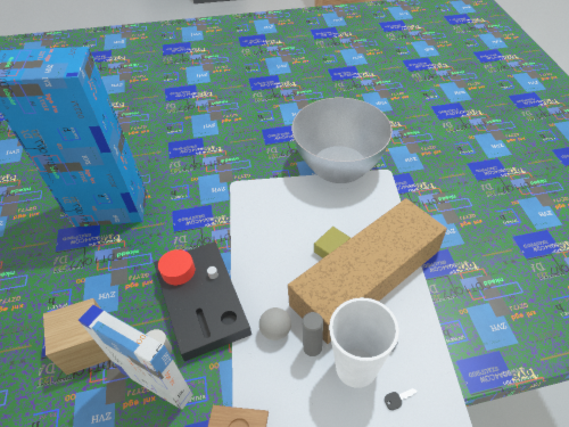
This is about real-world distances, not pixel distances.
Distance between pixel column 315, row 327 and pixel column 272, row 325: 0.064 m
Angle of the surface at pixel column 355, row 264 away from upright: 90 degrees
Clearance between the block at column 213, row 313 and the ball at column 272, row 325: 0.010 m
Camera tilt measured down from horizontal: 49 degrees
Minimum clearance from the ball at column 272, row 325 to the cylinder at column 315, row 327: 0.020 m
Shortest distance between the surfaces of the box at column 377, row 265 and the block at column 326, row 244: 0.011 m
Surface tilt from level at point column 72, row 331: 0 degrees
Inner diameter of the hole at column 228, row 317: 0.020 m
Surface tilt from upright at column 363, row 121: 21 degrees
